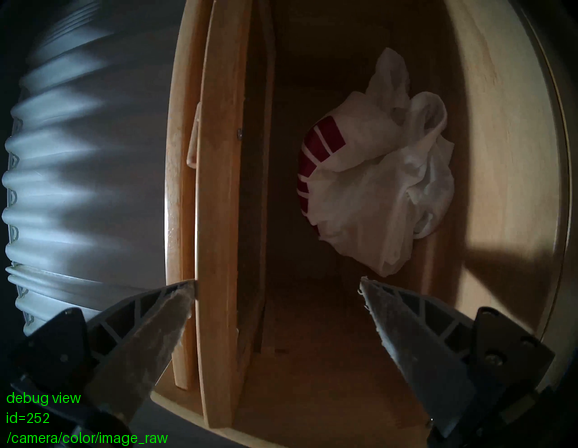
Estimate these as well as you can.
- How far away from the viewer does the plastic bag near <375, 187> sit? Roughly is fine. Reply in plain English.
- About 195 mm.
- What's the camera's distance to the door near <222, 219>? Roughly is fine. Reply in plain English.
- The camera is 113 mm from the door near <222, 219>.
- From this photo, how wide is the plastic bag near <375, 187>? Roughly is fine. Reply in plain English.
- I'd estimate 164 mm.
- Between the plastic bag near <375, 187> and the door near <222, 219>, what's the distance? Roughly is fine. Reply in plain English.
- The distance is about 143 mm.
